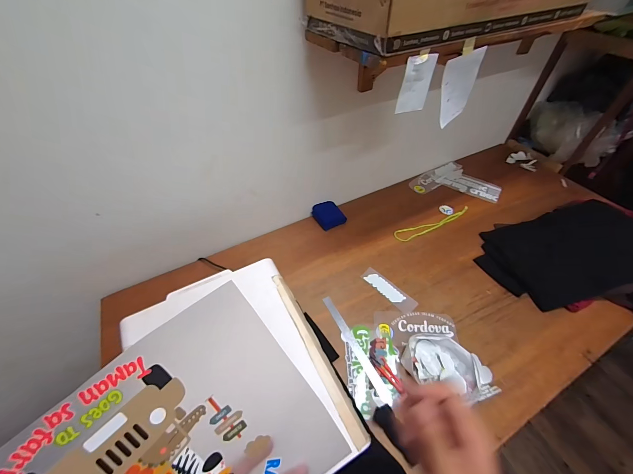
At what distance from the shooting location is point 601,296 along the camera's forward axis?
861mm

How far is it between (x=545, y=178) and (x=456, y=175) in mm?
436

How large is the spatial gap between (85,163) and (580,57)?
77.73 inches

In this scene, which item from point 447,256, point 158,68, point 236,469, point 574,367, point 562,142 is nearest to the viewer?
point 236,469

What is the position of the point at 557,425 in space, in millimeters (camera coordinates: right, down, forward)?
(1189, 932, 1353)

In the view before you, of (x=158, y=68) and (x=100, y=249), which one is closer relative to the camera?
(x=158, y=68)

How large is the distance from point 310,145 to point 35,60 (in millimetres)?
746

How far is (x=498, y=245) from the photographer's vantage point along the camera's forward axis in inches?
39.63

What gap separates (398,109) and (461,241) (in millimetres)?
678

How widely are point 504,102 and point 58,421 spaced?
5.983ft

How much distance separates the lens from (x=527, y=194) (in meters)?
1.228

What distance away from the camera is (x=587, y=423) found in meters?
1.369

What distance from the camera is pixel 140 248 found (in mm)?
858

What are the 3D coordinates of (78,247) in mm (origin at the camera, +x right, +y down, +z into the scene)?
(-636, 28, 732)

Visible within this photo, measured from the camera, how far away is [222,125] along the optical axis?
2.802 feet

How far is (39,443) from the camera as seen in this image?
0.170 metres

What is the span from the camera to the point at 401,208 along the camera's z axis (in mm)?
1184

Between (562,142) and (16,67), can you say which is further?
(562,142)

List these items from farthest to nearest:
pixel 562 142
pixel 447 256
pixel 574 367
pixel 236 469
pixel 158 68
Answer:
pixel 562 142, pixel 447 256, pixel 574 367, pixel 158 68, pixel 236 469

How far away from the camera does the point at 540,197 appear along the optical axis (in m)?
1.203

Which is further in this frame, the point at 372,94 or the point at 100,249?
the point at 372,94

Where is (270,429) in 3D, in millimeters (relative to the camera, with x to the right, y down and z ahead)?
(-42, 173, 246)

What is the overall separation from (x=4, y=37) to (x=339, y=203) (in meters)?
1.018
